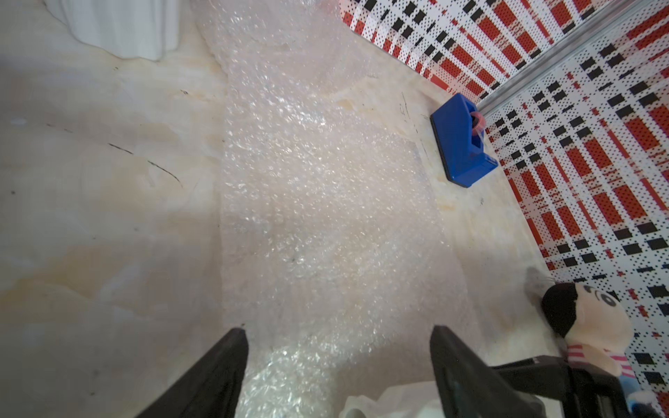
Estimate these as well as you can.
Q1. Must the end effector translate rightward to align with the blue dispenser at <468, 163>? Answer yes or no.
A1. yes

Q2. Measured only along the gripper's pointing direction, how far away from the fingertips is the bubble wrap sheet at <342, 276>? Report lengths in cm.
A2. Around 10.7 cm to go.

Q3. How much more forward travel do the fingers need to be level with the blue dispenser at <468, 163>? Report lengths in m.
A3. Approximately 0.325 m.

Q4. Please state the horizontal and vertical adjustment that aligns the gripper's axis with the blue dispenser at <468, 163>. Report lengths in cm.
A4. The alignment correction needed for the blue dispenser at <468, 163> in gripper coordinates is 22.2 cm to the right and 3.0 cm down.

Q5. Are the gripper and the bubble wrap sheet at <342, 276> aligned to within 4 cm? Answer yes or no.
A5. no

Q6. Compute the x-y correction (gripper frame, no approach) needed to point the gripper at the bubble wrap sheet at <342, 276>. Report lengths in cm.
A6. Move 0.5 cm to the right and 6.7 cm down.

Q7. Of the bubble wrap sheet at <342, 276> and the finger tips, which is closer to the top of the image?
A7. The bubble wrap sheet at <342, 276> is closer to the top edge than the finger tips.

